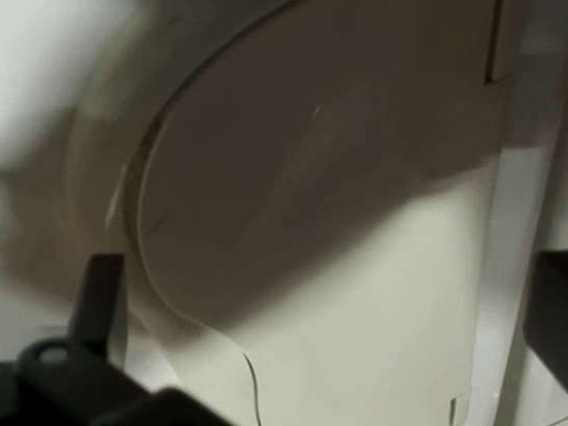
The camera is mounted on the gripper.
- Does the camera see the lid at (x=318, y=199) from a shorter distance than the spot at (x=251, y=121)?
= no
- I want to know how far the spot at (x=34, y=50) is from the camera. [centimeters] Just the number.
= 16.1
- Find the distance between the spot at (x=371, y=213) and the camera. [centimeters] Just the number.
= 24.0
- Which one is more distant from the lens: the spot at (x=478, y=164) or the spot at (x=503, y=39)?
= spot at (x=478, y=164)
